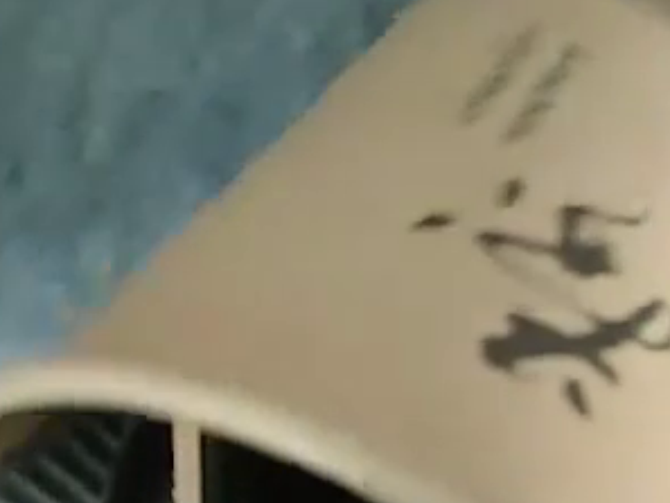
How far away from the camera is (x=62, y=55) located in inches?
5.64

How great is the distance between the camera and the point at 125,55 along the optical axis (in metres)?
0.147

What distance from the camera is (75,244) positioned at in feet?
0.498

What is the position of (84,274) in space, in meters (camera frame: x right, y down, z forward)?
(-0.038, 0.003, 0.153)

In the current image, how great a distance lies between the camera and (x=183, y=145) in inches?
6.09

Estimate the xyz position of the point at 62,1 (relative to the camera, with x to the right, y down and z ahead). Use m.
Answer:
(-0.038, -0.035, 0.141)

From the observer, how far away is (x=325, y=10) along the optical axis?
0.158m

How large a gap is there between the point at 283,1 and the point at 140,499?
82mm

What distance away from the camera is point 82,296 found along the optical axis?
15.4cm

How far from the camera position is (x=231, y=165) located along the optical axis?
0.158m

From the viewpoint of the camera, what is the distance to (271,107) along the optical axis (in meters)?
0.159

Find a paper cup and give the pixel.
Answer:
(472, 348)
